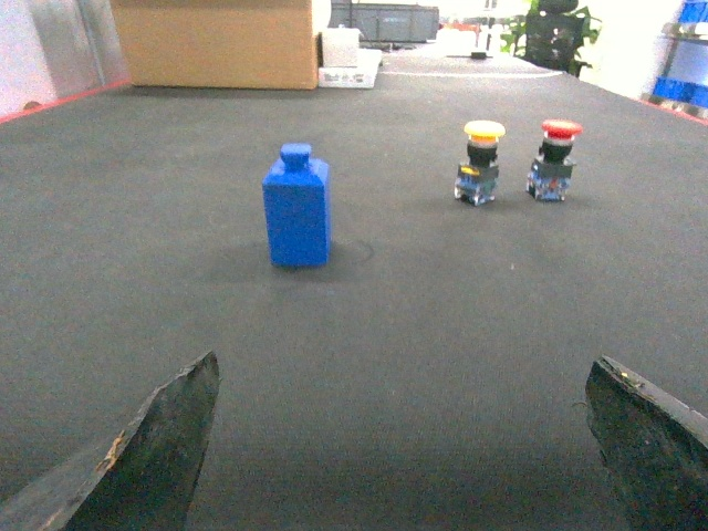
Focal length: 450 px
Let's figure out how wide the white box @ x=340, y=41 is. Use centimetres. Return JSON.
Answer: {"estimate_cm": 8.7}
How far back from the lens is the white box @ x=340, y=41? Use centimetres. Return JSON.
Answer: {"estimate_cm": 109.2}
